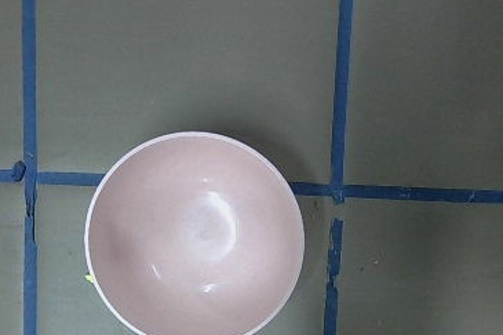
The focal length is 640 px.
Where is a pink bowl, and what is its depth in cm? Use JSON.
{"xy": [194, 235], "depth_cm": 49.5}
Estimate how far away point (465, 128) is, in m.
0.489
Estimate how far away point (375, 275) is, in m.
0.505
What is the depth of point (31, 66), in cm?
48.6
